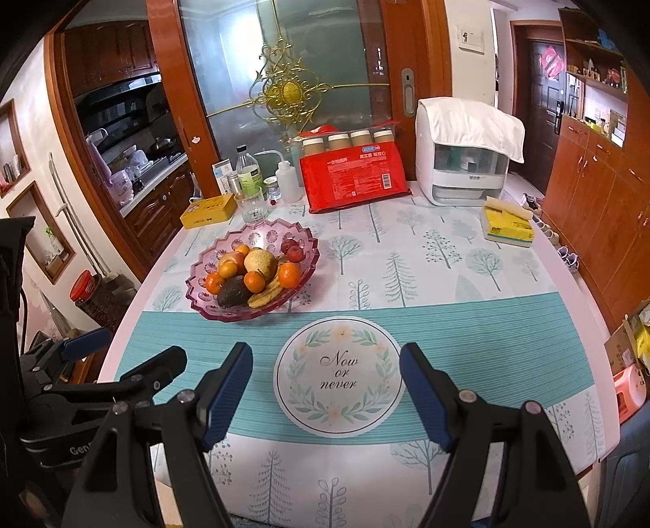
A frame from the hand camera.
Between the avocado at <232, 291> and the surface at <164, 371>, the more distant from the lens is the avocado at <232, 291>.
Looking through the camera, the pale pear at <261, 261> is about 45.4 cm away.
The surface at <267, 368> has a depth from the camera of 37.9 cm.
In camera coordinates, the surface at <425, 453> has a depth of 25.4 cm.
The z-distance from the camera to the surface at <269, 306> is 37.7 cm.
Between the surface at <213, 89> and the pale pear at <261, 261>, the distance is 65.2 cm.
